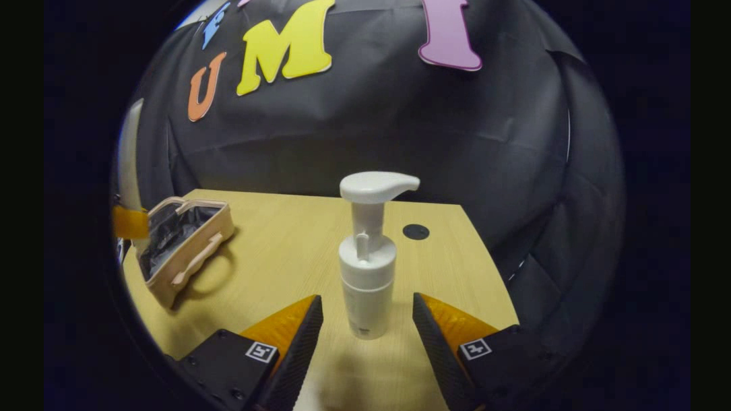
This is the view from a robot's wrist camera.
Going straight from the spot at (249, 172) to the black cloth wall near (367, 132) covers 40.1 centimetres.
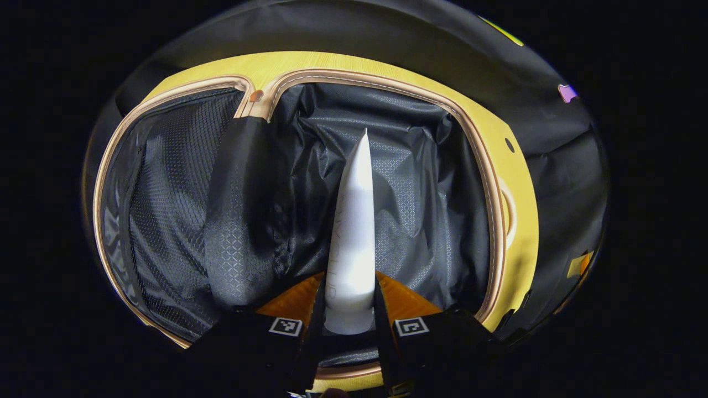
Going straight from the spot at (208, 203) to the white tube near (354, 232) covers 10.1 centimetres.
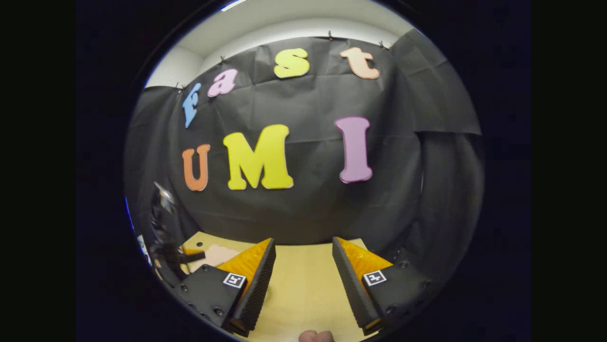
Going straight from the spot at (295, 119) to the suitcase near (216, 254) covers 87.8 centimetres.
